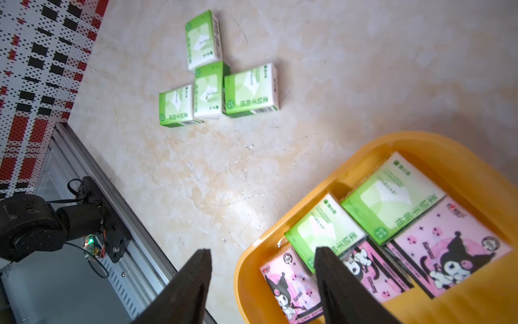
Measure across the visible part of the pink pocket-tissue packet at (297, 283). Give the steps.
Actual size ≈ 5.0 cm
Edge pixels: (274, 297), (310, 276)
Size in pixels = √((310 - 274)² + (297 - 276)²) = 42 px
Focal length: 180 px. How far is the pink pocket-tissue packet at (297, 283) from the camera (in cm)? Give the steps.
Distance = focal length · actual size / size in pixels = 180 · 5.0 / 42 = 21.4 cm
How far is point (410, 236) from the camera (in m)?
0.167
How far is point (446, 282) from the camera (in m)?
0.156
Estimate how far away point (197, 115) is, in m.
0.276
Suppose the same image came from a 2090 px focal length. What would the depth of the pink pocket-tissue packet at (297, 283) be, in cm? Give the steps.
Distance = focal length · actual size / size in pixels = 2090 · 5.0 / 42 = 248.8 cm
